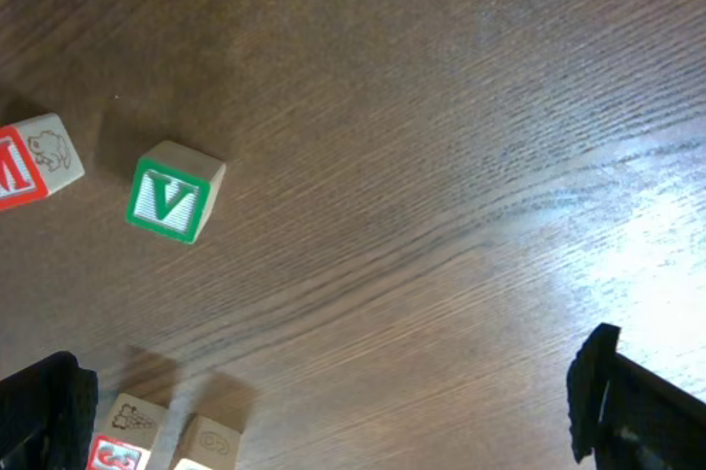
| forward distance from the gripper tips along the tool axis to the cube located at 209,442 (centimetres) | 11 |
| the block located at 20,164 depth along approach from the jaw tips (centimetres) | 10 |
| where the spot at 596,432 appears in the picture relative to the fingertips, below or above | below |
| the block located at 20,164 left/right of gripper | left |
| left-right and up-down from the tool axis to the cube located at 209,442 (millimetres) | 56 left, then 153 down |
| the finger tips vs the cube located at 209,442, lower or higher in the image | higher |
